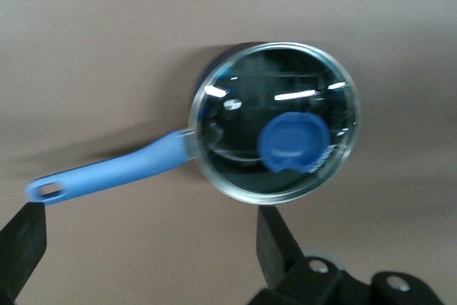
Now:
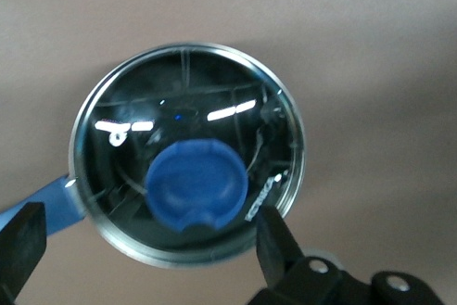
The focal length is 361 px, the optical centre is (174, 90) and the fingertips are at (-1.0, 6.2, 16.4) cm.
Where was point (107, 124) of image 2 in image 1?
[223, 94]
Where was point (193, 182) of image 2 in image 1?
[291, 140]
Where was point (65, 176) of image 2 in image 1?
[182, 128]
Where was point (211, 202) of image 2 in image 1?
[300, 155]
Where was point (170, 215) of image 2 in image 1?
[272, 161]
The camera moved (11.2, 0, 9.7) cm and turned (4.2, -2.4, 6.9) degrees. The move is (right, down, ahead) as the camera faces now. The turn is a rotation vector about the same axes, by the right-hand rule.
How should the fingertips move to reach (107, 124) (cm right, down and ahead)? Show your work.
In image 1: (223, 94)
Lens distortion: small
Corrected for the turn = (223, 94) rotated by (-4.2, 2.4, -6.9) degrees = (240, 114)
Disparity in x = 240 − 107 = 133 px
Pixels from centre = 240 − 174 = 66 px
Depth = (focal length × move right − pixels from centre × move ahead) / disparity = (361 × 11.2 − 66 × 9.7) / 133 = (4043.2 − 640.2) / 133 = 3403 / 133 = 25.6 cm
Right of the camera = (x − centre x) × depth / focal length = (107 − 174) × 25.6 / 361 = -4.8 cm
Down from the camera = (y − centre y) × depth / focal length = (124 − 90) × 25.6 / 361 = 2.4 cm
From the fingertips = (right, down, depth) − fingertips = (-4.8, 2.4, 25.6) − (-1.0, 6.2, 16.4) = (-3.8, -3.8, 9.2) cm
Would the fingertips close on that exact spot? no
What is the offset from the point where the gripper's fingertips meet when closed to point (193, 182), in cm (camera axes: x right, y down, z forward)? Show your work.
In image 1: (291, 140)
Lens distortion: small
Corrected for the turn = (291, 140) rotated by (-4.2, 2.4, -6.9) degrees = (316, 152)
Disparity in x = 316 − 193 = 123 px
Pixels from centre = 316 − 174 = 142 px
Depth = (focal length × move right − pixels from centre × move ahead) / disparity = (361 × 11.2 − 142 × 9.7) / 123 = (4043.2 − 1377.4) / 123 = 2665.8 / 123 = 21.7 cm
Right of the camera = (x − centre x) × depth / focal length = (193 − 174) × 21.7 / 361 = 1.1 cm
Down from the camera = (y − centre y) × depth / focal length = (182 − 90) × 21.7 / 361 = 5.5 cm
From the fingertips = (right, down, depth) − fingertips = (1.1, 5.5, 21.7) − (-1.0, 6.2, 16.4) = (2.1, -0.7, 5.3) cm
Would the fingertips close on that exact spot? no
